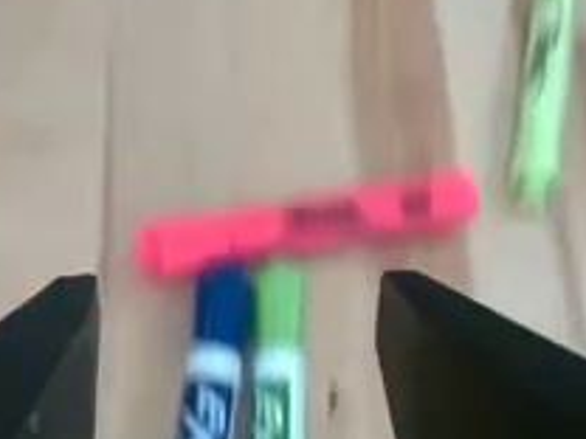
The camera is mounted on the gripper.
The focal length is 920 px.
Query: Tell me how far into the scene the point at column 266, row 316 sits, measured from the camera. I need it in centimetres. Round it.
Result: 29 cm
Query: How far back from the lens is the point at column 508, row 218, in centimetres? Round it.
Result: 35 cm
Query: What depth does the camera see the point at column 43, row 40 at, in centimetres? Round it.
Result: 31 cm
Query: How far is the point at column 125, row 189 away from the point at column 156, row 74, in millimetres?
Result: 48 mm
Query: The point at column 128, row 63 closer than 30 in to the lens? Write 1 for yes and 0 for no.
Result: 1
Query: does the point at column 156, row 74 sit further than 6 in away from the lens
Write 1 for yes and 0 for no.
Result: 1
